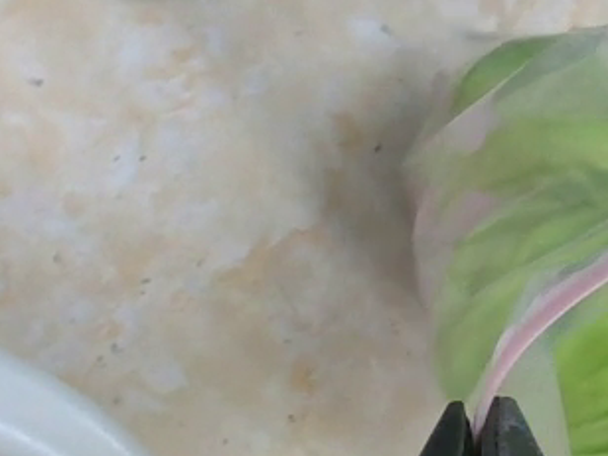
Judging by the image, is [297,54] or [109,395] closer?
[109,395]

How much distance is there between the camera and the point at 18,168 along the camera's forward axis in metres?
0.344

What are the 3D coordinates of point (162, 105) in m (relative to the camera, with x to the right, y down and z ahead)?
(-0.054, -0.048, 0.369)

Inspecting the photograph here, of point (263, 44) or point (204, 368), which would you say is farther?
point (263, 44)

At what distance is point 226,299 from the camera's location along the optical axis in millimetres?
356

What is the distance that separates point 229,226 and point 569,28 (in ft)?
0.737

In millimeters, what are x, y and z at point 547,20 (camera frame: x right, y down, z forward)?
(131, -112, 453)

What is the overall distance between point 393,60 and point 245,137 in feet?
0.282

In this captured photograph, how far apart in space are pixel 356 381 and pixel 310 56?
14.7cm

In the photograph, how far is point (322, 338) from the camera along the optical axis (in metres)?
0.366

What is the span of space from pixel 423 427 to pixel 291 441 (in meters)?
0.061

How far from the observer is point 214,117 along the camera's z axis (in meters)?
0.374

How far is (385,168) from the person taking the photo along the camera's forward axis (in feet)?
1.306

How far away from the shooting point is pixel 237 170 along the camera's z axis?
37.2 cm

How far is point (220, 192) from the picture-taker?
367 millimetres

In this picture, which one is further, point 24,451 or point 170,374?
point 170,374

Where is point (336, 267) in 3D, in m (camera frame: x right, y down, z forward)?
(0.015, 0.017, 0.377)

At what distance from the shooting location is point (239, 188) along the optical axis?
37.1 cm

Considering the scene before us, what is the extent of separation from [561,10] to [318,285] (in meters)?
0.215

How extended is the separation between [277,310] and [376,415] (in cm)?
6.2

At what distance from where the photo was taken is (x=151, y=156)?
0.362 meters

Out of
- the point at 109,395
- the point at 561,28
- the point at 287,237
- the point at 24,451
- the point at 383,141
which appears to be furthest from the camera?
the point at 561,28

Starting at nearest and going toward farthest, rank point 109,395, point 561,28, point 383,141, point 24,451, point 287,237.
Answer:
1. point 24,451
2. point 109,395
3. point 287,237
4. point 383,141
5. point 561,28
